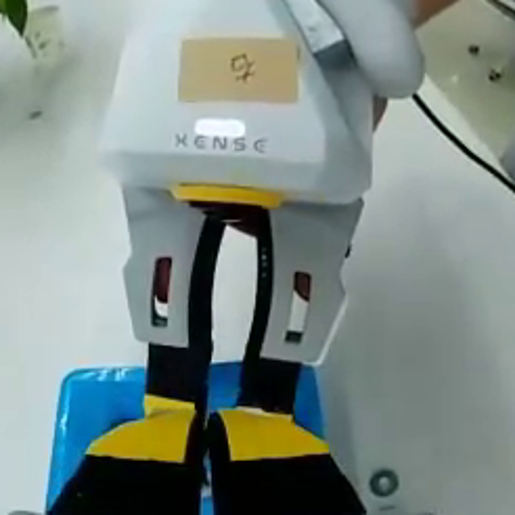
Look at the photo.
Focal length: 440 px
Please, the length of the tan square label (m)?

0.024 meters

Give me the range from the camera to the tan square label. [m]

0.089 meters

